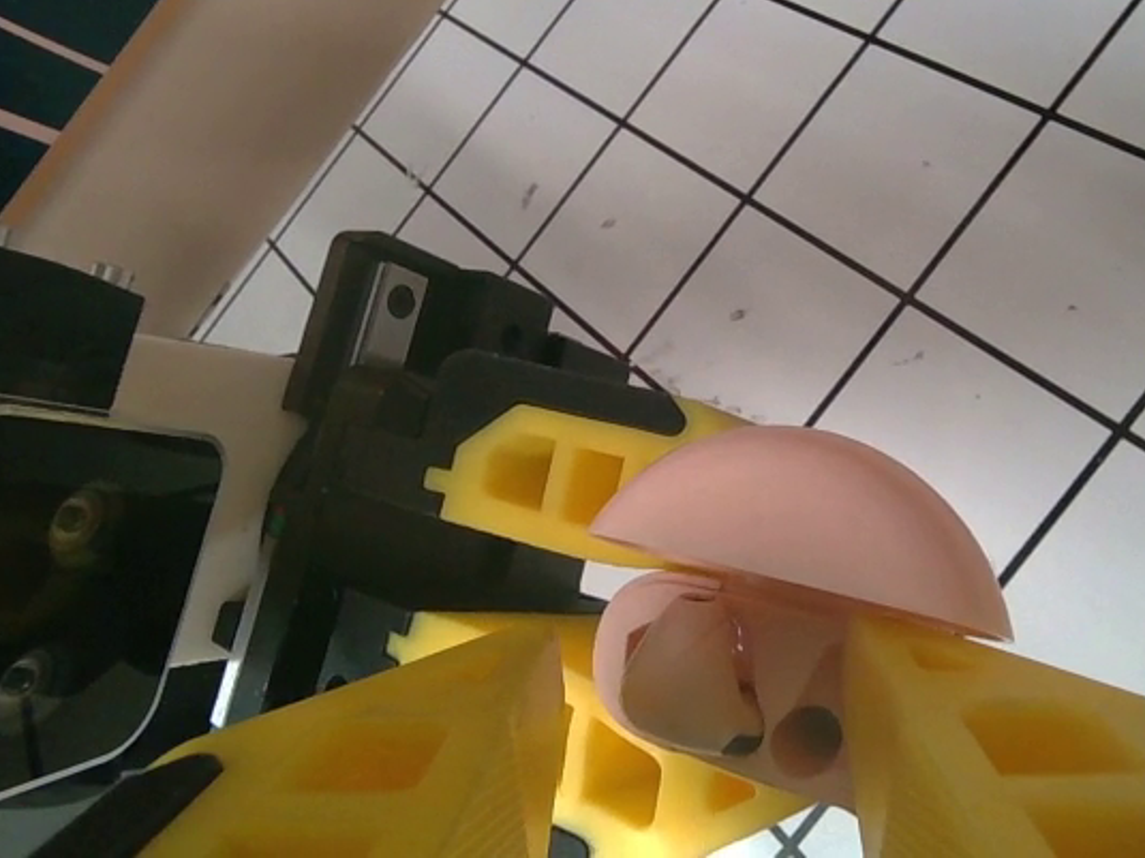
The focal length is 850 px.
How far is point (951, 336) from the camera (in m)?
0.353
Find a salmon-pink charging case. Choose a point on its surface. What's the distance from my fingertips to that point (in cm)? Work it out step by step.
Where the fingertips would meet: at (698, 665), depth ≈ 9.3 cm
Salmon-pink charging case: at (792, 531), depth ≈ 9.1 cm
Forward = object depth − fingertip depth = 9.1 − 9.3 = -0.2 cm
Right of the fingertips ≈ 1.0 cm
Down from the fingertips ≈ -1.5 cm
Distance = √(forward² + right² + down²) = √((-0.2)² + 1.0² + (-1.5)²) = 1.8 cm
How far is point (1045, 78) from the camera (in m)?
0.369
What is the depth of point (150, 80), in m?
0.558
